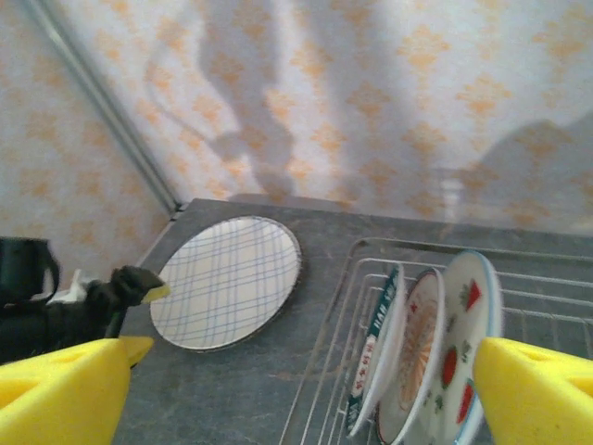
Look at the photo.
<question>Suppose the image is cut in two down the middle and only the right piece is saved. Is the part of the orange-patterned plate at pixel column 400, row 403 in the saved piece? Format: JSON</question>
<answer>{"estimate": "yes"}</answer>
<question>For the orange-patterned plate at pixel column 400, row 403 to come early in a sideways sweep across the picture, which side should the sweep start on, left or right? Format: JSON</question>
<answer>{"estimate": "right"}</answer>
